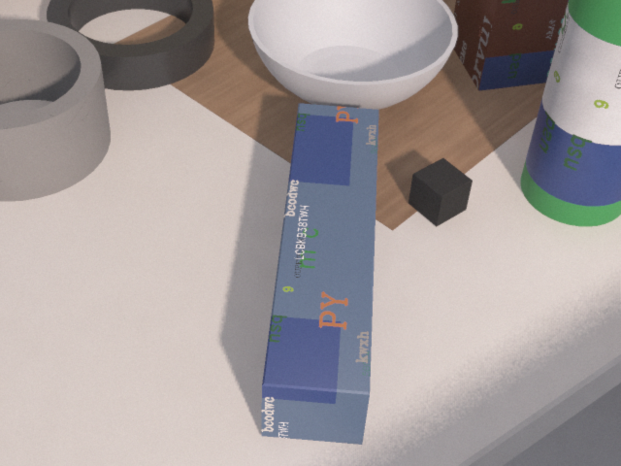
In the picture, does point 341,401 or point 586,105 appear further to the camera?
point 586,105

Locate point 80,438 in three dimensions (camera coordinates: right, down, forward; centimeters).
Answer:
(-9.7, 8.6, 39.6)

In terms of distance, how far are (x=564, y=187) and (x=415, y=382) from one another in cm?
13.6

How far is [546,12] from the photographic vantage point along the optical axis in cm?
54.6

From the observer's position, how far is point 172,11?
2.029ft

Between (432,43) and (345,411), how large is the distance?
270 millimetres

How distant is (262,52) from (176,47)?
6.0 cm

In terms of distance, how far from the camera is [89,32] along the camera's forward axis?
604mm

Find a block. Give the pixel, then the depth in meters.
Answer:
[440, 191], 0.480 meters

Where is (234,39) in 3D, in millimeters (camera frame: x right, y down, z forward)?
(-49, -124, 605)

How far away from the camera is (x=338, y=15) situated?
0.60 meters

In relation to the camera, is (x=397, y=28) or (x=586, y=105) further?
(x=397, y=28)

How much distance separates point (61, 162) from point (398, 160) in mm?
182

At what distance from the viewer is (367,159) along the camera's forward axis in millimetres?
470

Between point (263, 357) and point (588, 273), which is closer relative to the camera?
point (263, 357)

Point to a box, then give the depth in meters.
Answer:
(324,281), 0.413 meters

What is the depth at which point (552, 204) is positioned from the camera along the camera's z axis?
0.49 m

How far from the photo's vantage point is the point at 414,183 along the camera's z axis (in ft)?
1.61

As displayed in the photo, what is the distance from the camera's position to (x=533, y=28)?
0.55 metres
